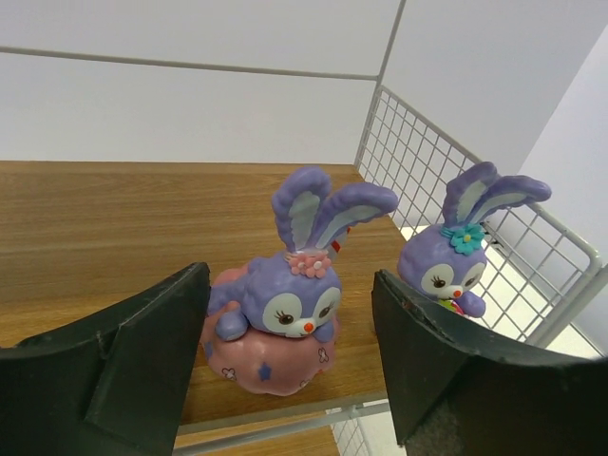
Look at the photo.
The spot at pixel column 275, row 77 or the spot at pixel column 264, row 400, which one's closer? Format: JSON Answer: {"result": "spot at pixel column 264, row 400"}
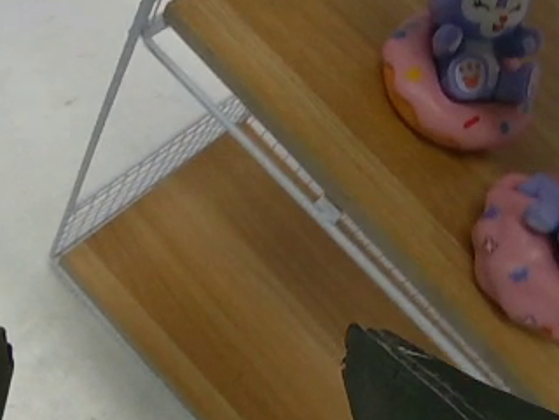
The spot at pixel column 217, row 203 or the spot at pixel column 324, row 49, which one's closer? Format: JSON Answer: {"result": "spot at pixel column 324, row 49"}
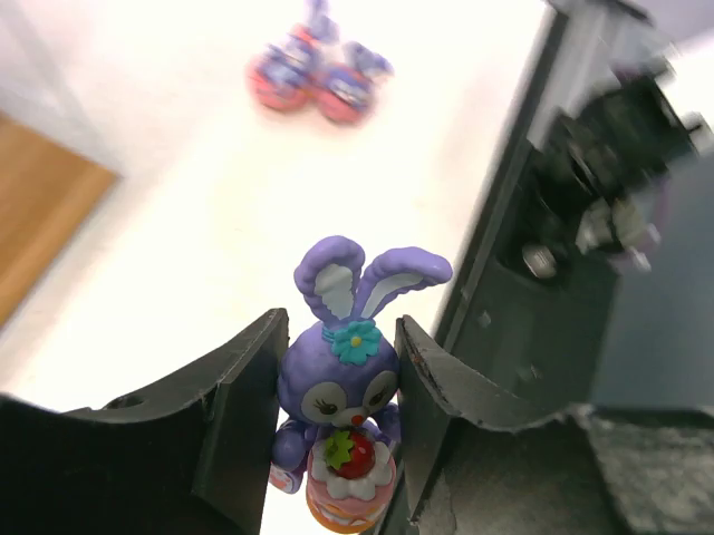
The spot at pixel column 563, row 30 or the spot at pixel column 277, row 68, which one's closer? Format: JSON Answer: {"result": "spot at pixel column 277, row 68"}
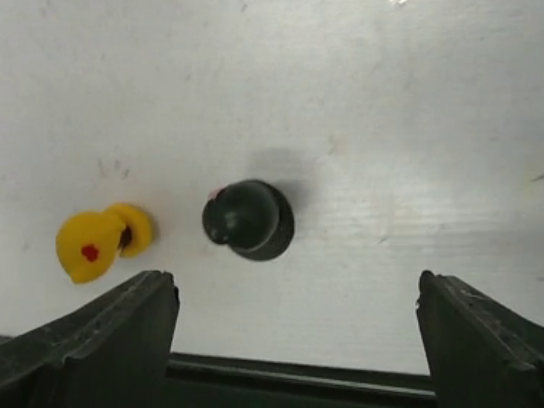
The spot at pixel column 233, row 145 or the spot at pixel column 445, row 151, which one's closer? Format: JSON Answer: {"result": "spot at pixel column 445, row 151"}
